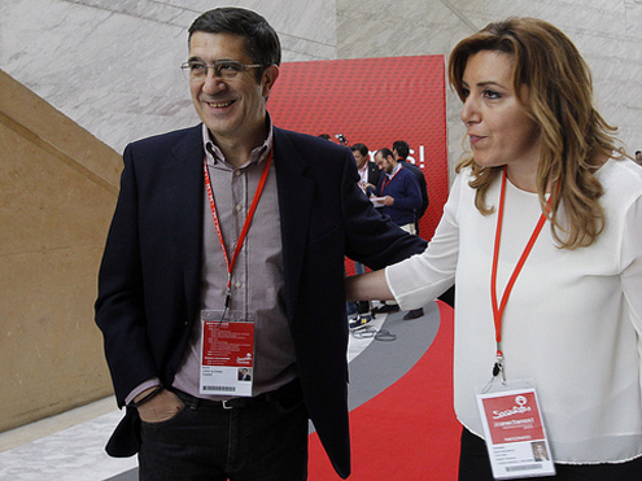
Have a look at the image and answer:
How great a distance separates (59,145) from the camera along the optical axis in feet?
13.6

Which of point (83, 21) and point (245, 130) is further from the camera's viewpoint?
point (83, 21)

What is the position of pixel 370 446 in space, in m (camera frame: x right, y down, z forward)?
(0.26, 1.10, 3.62)

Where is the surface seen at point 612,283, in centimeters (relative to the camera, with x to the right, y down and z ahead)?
(57, 8, 133)

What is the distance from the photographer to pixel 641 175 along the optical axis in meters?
1.35

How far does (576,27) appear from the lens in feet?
66.8

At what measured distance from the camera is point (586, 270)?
1321 millimetres

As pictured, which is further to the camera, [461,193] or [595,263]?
[461,193]

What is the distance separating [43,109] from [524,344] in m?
3.46

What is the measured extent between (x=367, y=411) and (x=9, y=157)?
2.55 meters

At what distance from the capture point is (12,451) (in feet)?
12.1

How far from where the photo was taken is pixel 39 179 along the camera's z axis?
402 centimetres

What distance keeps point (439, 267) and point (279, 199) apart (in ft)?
1.47

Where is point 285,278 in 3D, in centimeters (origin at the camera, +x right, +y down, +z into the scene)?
(-9, 10, 172)

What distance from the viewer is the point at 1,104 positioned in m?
3.77

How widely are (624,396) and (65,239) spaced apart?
3.59 metres

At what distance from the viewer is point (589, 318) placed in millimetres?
1326

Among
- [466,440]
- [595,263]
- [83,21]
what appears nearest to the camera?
[595,263]

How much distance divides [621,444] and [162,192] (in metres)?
1.22

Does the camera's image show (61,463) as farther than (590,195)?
Yes

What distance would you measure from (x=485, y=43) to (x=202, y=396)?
3.51ft

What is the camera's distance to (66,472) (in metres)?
3.44

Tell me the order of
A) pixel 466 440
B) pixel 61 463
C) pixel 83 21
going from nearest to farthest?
pixel 466 440
pixel 61 463
pixel 83 21
